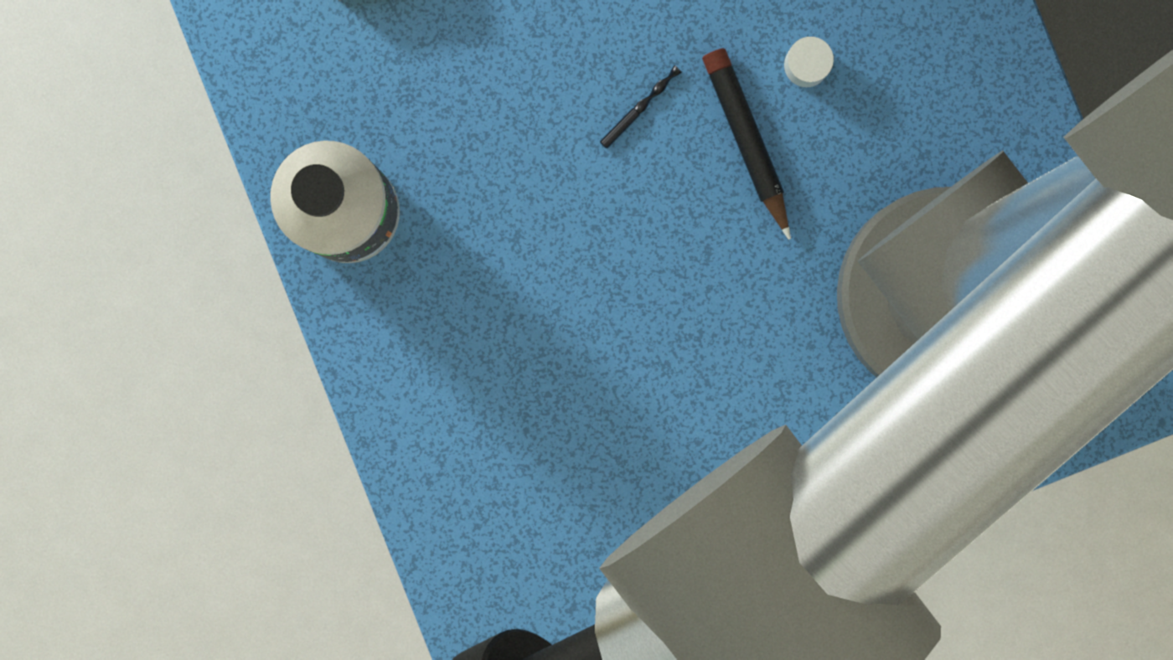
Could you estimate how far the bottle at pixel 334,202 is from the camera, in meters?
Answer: ~1.26 metres.
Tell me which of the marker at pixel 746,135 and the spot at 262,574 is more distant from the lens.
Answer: The spot at 262,574.
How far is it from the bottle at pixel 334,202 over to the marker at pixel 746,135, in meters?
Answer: ~0.30 metres.
